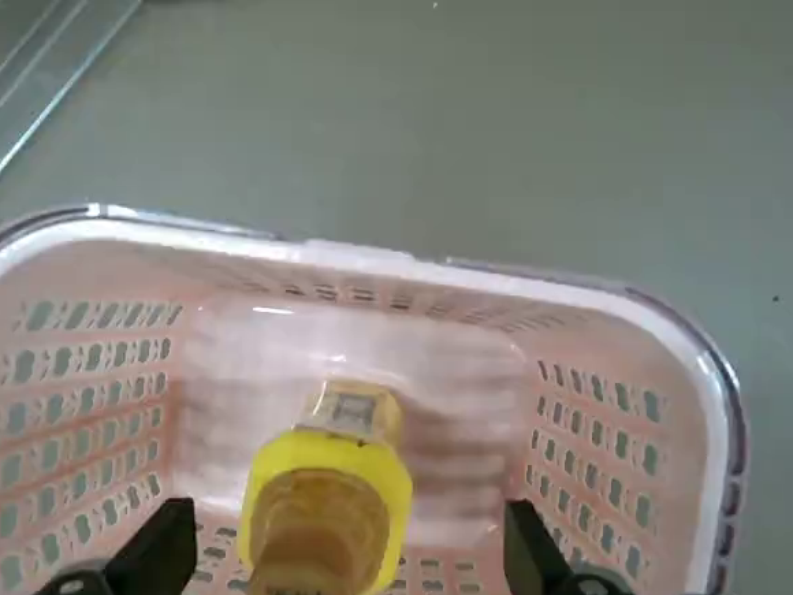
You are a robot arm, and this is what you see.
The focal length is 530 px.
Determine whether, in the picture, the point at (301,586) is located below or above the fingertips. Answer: In the picture, the point at (301,586) is below the fingertips.
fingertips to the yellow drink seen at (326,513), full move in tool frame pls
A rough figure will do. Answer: The arm brings its fingertips to the yellow drink seen at (326,513) by translating the gripper 1 cm to the left, 1 cm down and 1 cm forward.
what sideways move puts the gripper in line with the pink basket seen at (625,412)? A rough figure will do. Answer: Taken left-right from the claw, the pink basket seen at (625,412) is located 12 cm to the right.
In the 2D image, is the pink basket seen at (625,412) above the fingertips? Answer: Yes.
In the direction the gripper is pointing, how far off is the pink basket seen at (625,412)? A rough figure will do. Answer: The approach depth from the fingertips to the pink basket seen at (625,412) is about 8 cm.
